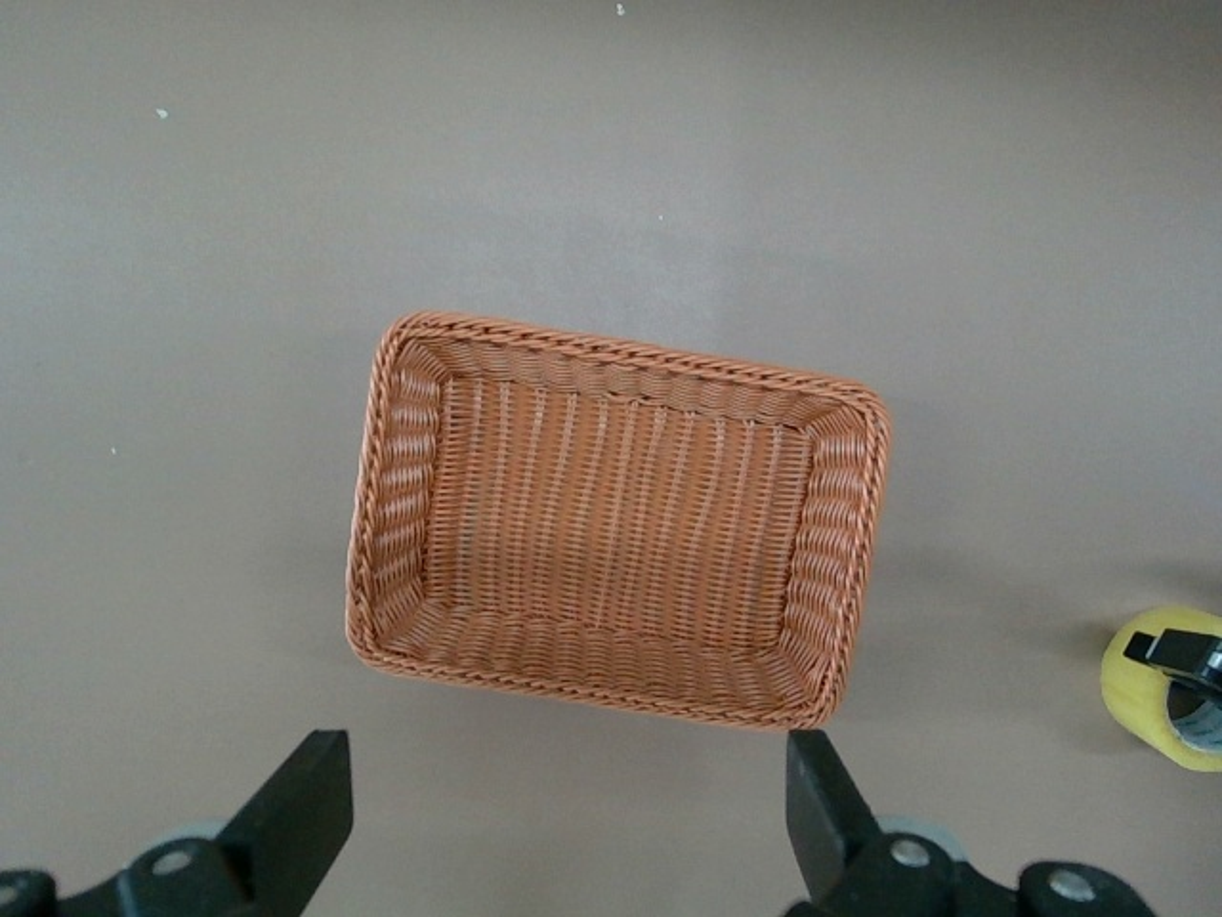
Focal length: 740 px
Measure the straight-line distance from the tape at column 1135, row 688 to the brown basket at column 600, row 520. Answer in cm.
42.3 centimeters

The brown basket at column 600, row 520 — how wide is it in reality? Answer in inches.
13.5 inches

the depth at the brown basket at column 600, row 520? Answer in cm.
56.2 centimeters

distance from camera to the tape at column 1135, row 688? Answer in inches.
21.8 inches

